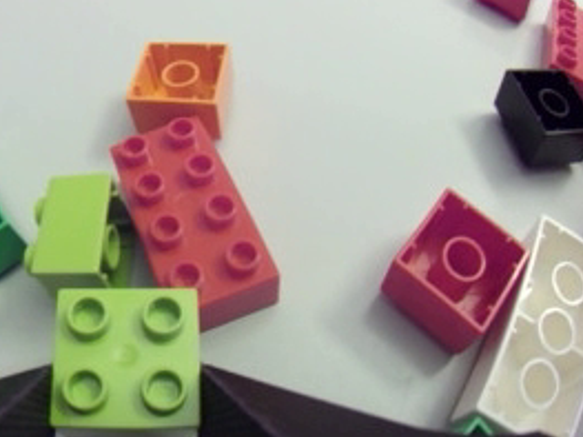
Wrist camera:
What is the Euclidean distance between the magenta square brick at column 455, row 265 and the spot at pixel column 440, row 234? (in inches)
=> 0.4 inches
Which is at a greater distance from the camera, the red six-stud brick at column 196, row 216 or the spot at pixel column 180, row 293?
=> the red six-stud brick at column 196, row 216
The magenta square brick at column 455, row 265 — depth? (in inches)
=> 5.6 inches
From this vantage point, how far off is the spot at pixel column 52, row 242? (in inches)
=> 4.8 inches
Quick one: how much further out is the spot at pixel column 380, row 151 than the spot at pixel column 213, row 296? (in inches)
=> 2.0 inches
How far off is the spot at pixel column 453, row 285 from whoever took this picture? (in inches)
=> 5.2 inches
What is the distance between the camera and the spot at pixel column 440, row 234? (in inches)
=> 5.7 inches
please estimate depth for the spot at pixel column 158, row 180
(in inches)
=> 5.7 inches
